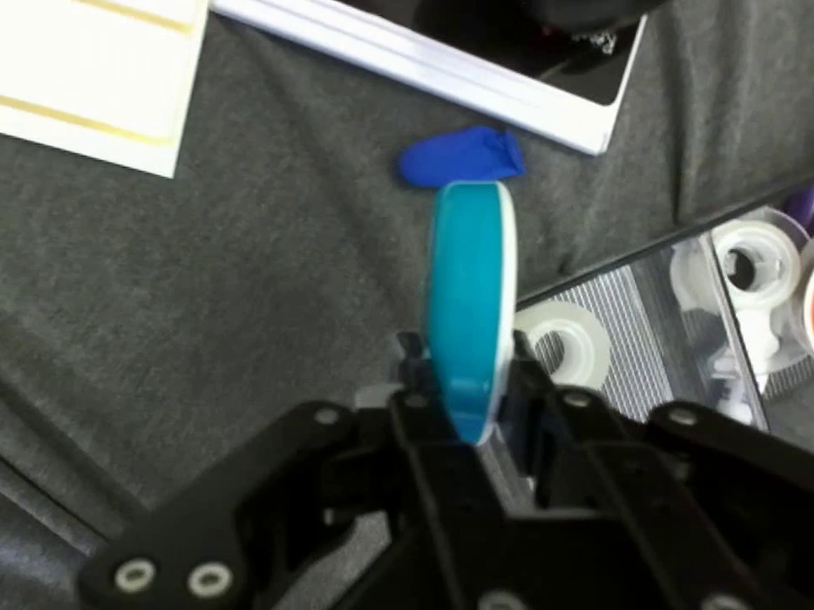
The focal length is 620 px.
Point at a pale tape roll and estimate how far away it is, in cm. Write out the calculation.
Position in the image: (556, 316)
Endpoints: (542, 302), (601, 387)
Span in the image = sqrt((601 - 542)**2 + (387 - 302)**2) = 103 px
True span ~ 5.6 cm
Distance = focal length * true span / span in the image = 620 * 5.6 / 103 = 33.7 cm
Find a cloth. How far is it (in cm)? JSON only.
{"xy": [81, 314], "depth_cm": 28.4}
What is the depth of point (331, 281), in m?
0.305
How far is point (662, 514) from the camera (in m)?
0.087
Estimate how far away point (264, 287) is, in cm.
29.9
